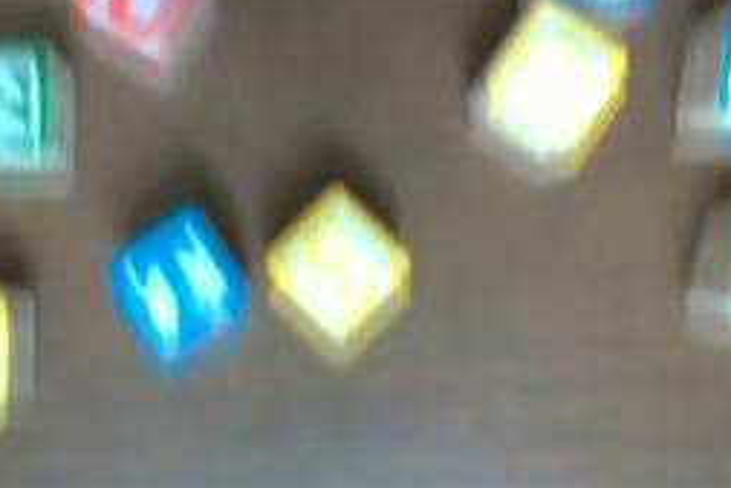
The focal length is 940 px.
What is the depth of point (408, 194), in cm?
28.6
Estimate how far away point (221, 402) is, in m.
0.292
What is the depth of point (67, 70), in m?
0.281
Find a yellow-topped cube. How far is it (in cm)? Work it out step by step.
Location: (550, 88)
Edges: (505, 160), (595, 26)
Span in the image = sqrt((595 - 505)^2 + (160 - 26)^2) = 161 px
Physical span: about 4.7 cm
Distance from the camera = focal length * physical span / span in the image = 940 * 4.7 / 161 = 27.4 cm
